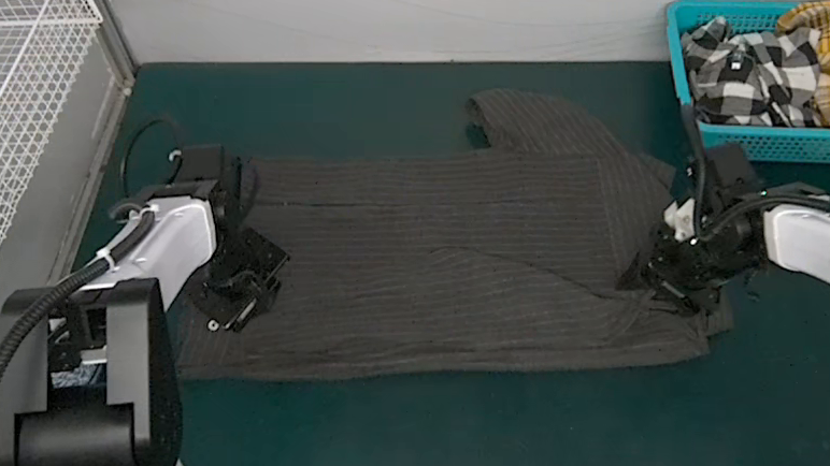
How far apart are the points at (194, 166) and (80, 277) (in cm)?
30.0
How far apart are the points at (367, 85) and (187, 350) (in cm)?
51.5
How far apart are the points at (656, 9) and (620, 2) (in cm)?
5.8
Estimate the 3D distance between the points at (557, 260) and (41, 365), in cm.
65.0
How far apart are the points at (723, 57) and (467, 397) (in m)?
0.596
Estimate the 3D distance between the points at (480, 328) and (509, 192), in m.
0.211
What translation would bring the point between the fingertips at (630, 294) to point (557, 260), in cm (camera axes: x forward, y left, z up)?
6.1, 8.2, 3.2
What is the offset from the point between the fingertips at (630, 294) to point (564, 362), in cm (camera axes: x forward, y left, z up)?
-3.9, 8.4, -7.1
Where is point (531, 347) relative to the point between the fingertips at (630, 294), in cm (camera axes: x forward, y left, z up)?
-2.9, 12.2, -5.6
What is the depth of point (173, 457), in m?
0.512
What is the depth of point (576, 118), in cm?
114.4
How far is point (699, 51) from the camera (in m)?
1.137
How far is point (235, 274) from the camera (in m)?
0.809
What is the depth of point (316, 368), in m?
0.914
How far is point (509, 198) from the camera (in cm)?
108.1
